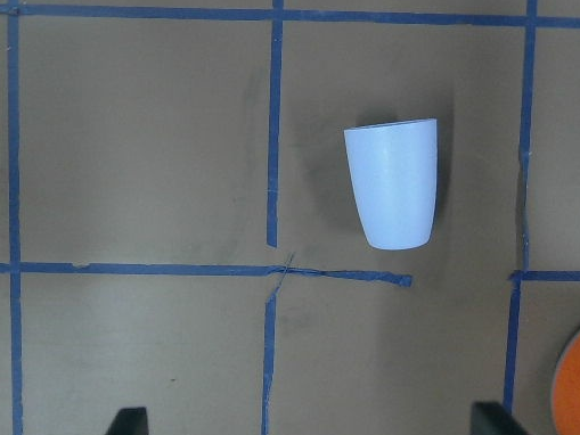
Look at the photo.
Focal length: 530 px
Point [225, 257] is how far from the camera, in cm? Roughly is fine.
50
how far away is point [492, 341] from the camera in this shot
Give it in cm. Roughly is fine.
53
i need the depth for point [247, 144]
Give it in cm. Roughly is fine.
50
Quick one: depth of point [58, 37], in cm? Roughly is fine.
48
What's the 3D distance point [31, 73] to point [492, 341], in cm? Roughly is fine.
51
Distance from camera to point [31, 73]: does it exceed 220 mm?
Yep
